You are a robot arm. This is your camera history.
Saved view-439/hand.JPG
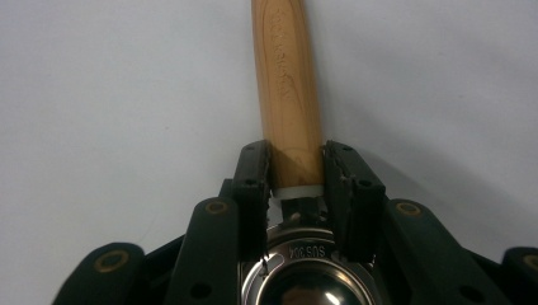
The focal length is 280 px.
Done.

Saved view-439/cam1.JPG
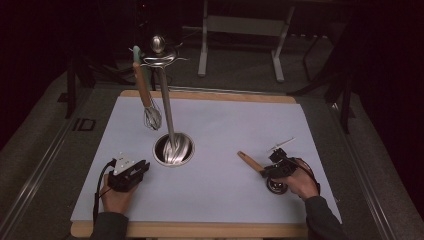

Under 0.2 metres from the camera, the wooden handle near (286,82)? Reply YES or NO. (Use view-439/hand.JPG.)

YES.

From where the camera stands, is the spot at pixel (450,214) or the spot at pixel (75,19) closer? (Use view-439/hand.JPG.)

The spot at pixel (450,214).

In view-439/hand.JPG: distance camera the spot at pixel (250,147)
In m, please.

0.096 metres.

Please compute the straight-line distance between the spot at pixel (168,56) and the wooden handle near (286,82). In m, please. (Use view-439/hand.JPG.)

0.072 metres.

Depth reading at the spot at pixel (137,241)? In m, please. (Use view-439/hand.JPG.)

0.127 metres.

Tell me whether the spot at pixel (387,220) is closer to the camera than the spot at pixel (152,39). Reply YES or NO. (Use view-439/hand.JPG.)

YES.

